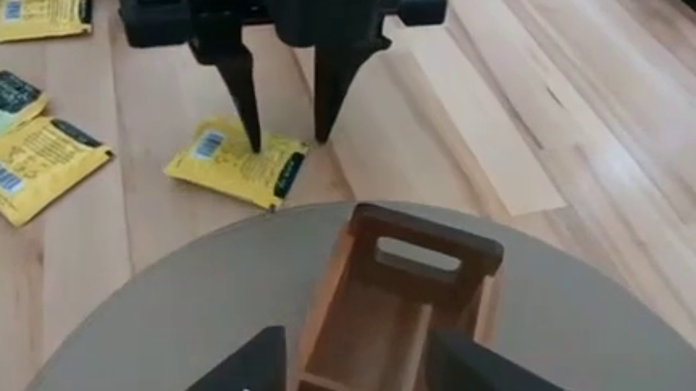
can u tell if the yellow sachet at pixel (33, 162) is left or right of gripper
Left.
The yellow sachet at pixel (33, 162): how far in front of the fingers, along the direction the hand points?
0.224 m.
